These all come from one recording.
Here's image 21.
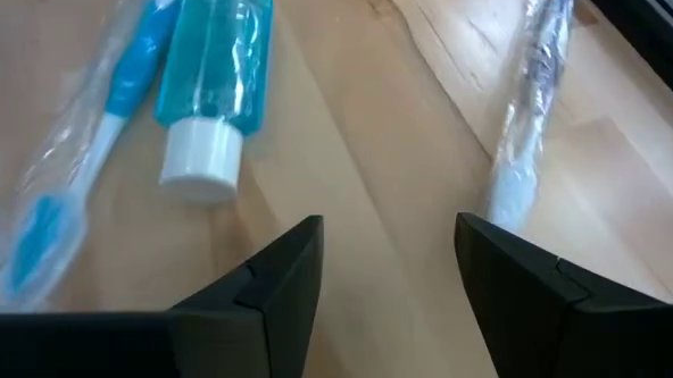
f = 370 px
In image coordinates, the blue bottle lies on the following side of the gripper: left.
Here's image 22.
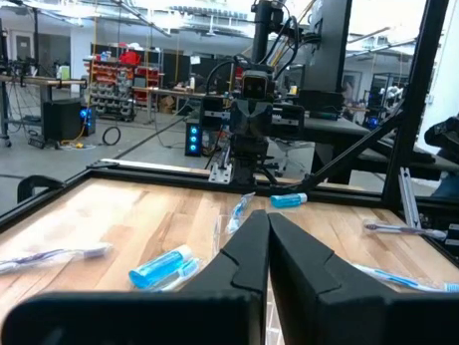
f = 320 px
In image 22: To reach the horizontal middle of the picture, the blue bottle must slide right.
